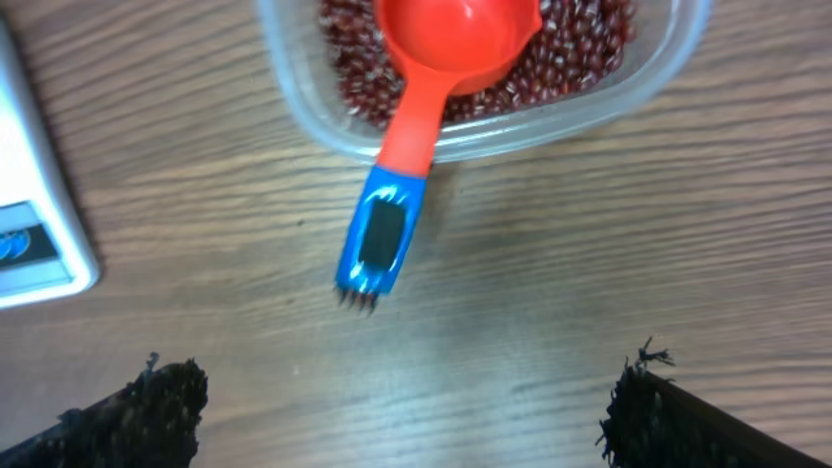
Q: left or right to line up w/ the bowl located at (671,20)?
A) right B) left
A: A)
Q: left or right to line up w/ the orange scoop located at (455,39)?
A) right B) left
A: A)
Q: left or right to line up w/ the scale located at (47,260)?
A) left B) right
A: A)
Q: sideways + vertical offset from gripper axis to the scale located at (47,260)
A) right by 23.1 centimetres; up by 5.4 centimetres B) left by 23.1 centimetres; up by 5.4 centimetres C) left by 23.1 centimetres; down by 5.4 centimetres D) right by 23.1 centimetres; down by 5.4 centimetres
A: C)
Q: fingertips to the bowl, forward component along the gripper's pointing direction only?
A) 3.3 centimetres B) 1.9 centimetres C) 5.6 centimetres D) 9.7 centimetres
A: D)
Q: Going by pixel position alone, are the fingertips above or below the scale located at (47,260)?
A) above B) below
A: B)
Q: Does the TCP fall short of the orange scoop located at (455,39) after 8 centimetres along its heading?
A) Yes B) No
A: A)
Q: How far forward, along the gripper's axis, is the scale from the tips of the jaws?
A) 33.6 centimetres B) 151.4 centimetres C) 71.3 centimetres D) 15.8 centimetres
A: D)
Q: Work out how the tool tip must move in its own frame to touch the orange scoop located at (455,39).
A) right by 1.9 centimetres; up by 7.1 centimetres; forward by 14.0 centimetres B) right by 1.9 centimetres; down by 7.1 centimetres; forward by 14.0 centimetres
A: A)
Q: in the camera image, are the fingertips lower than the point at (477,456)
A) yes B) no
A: B)
